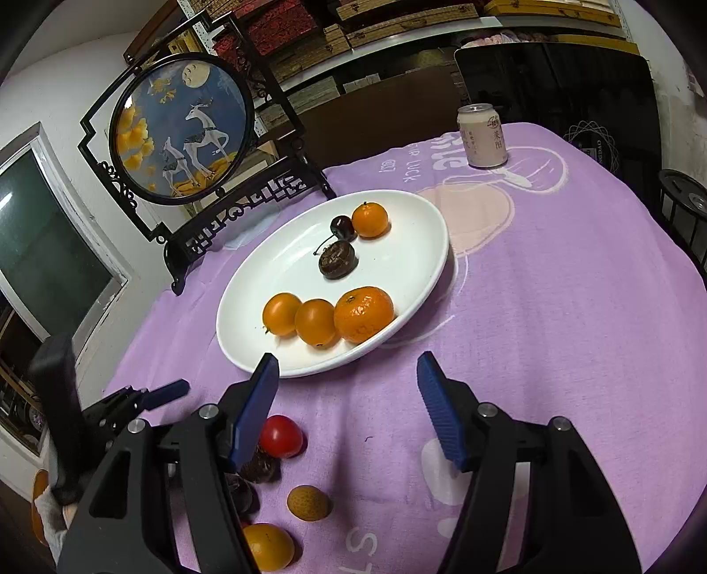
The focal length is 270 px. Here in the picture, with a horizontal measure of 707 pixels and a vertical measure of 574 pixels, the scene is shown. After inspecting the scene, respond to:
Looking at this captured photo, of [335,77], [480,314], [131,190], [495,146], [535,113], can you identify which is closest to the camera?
[480,314]

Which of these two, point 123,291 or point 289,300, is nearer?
point 289,300

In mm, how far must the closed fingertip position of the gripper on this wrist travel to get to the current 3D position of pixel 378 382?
67

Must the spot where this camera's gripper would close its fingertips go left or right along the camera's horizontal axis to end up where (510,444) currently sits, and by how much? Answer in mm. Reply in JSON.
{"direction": "right", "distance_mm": 43}

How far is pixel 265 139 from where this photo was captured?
1074 millimetres

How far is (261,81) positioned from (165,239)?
37.9cm

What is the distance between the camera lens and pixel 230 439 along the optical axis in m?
0.066

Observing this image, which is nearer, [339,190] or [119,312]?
[339,190]

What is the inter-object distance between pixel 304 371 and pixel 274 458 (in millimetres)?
73

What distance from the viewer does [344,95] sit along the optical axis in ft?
2.968

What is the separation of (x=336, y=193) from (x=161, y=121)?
0.376 meters

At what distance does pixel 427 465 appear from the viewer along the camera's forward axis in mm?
130

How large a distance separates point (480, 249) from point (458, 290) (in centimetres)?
5.3

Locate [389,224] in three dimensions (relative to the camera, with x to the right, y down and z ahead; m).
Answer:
(0.046, -0.074, 0.308)

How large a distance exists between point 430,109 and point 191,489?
1.146 meters

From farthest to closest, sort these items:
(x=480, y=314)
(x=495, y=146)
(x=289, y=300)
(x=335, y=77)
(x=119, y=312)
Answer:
(x=119, y=312) > (x=335, y=77) > (x=495, y=146) > (x=289, y=300) > (x=480, y=314)

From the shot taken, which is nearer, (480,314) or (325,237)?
(480,314)

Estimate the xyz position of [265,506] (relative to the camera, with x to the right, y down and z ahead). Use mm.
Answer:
(-61, 157, 142)

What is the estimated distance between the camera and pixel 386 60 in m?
0.814

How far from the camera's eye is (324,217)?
0.361 meters

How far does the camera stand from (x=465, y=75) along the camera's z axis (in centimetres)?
68.1

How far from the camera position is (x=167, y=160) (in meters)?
0.392

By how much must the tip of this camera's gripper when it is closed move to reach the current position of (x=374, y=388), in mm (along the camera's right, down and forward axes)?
(16, 35, 55)

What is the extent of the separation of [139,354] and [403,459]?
1.629ft

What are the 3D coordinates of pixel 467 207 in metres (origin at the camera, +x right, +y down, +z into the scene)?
(0.134, -0.092, 0.282)

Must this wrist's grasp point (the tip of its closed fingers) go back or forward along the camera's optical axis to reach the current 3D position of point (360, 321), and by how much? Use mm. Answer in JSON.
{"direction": "forward", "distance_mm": 55}

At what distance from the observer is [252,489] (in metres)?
0.155
